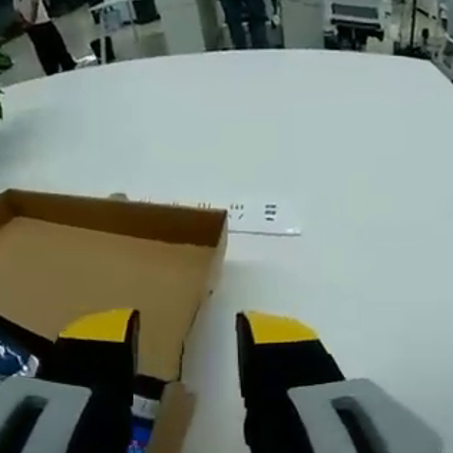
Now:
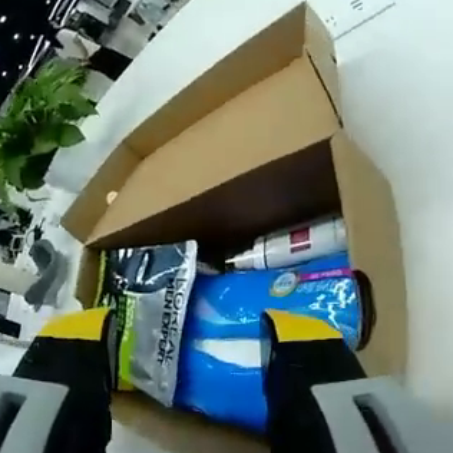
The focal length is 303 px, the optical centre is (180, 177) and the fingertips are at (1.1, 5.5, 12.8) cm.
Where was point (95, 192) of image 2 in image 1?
out of view
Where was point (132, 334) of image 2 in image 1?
out of view
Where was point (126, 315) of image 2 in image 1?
out of view
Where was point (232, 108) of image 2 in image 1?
[111, 241]
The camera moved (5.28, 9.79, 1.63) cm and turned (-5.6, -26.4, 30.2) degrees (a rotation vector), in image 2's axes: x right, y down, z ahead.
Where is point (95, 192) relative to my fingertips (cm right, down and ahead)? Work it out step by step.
In image 1: out of view, so can't triangulate
Depth by eye ≈ 36.1 cm
Right of the camera ≈ -10.5 cm
Down from the camera ≈ 1.9 cm
Offset = (right, down, depth) − fingertips = (-10.5, 1.9, 36.1) − (1.1, 5.5, 12.8) = (-11.6, -3.6, 23.3) cm
Would closing now pinch that exact spot? no
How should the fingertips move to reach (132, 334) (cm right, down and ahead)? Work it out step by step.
In image 1: out of view, so can't triangulate
Depth by eye ≈ 21.6 cm
Right of the camera ≈ -3.9 cm
Down from the camera ≈ 12.6 cm
Offset = (right, down, depth) − fingertips = (-3.9, 12.6, 21.6) − (1.1, 5.5, 12.8) = (-5.0, 7.1, 8.8) cm
Would closing now pinch that exact spot? no
